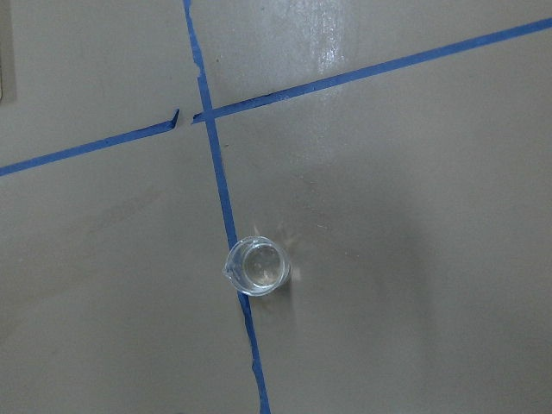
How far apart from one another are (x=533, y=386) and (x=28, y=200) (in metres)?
0.531

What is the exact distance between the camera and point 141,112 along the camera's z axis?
0.433 m

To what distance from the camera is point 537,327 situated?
1.145 ft

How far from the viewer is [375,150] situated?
0.390 m

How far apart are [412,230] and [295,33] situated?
0.236 meters

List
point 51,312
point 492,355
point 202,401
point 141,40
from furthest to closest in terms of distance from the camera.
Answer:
point 141,40
point 51,312
point 202,401
point 492,355

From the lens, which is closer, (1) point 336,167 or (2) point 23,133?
(1) point 336,167

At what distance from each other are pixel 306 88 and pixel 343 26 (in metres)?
0.076

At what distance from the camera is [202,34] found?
1.425ft

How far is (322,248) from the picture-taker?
0.385 meters

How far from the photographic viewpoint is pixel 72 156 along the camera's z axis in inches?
17.24

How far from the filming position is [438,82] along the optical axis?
390 mm

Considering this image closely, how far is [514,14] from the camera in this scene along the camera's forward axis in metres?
0.388

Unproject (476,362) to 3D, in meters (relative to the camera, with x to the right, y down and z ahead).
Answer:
(0.177, 0.139, 0.353)

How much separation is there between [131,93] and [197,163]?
0.370 ft

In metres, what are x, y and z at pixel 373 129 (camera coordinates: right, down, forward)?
(0.095, -0.075, 0.393)

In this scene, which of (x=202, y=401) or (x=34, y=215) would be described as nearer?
(x=202, y=401)

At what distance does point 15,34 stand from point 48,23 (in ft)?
0.143

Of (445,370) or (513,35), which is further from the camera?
(513,35)

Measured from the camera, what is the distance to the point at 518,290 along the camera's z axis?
0.355m

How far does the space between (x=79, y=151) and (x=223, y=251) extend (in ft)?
0.649

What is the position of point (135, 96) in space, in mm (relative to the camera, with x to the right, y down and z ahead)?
(-154, -120, 436)

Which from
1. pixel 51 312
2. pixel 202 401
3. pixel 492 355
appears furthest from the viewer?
pixel 51 312
